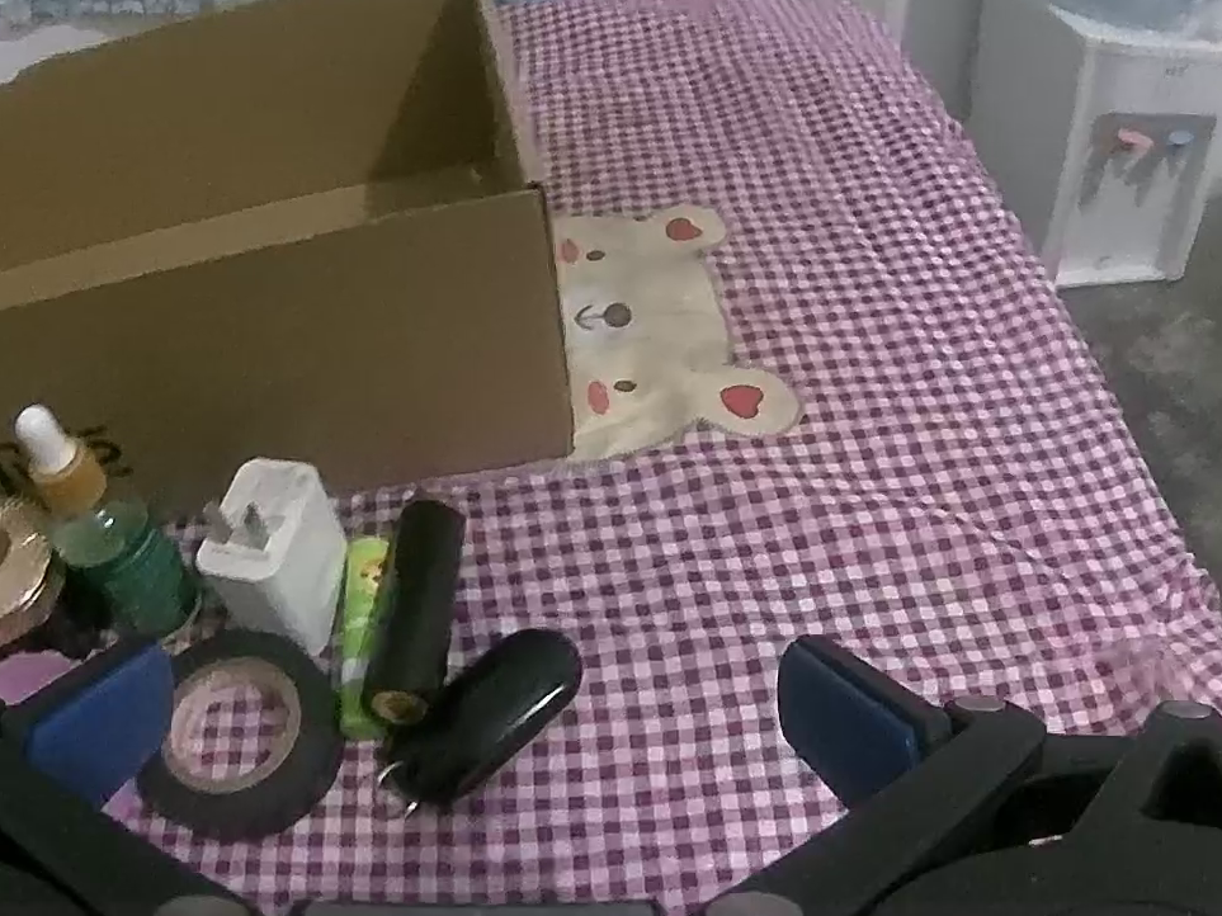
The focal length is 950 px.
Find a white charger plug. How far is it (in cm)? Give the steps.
Pixel: (278, 551)
Edges: (256, 629), (294, 462)
Apparent size = √((294 − 256)² + (629 − 462)²) = 171 px
True size ≈ 5.2 cm
Distance = focal length × true size ÷ apparent size = 950 × 5.2 ÷ 171 = 28.9 cm
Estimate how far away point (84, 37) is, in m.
1.06
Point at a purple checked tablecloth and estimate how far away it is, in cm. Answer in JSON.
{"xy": [868, 443], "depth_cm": 31.1}
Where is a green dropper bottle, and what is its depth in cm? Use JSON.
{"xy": [107, 532], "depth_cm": 26.7}
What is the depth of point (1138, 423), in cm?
86.3
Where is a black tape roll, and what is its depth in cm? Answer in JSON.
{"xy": [240, 735], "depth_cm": 26.7}
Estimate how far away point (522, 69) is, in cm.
54.9
